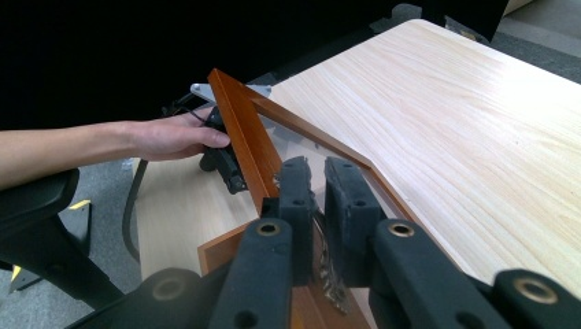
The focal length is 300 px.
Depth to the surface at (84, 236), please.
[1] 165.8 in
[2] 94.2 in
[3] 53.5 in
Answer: [3] 53.5 in
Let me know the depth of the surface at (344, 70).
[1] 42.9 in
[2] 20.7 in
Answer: [2] 20.7 in
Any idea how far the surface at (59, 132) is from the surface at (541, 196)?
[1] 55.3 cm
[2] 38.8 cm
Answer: [1] 55.3 cm
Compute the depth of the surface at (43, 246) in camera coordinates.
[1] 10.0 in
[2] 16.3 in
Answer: [2] 16.3 in
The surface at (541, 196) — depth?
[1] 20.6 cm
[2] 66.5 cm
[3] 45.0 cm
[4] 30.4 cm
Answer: [4] 30.4 cm
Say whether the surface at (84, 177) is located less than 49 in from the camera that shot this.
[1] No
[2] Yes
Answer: [1] No
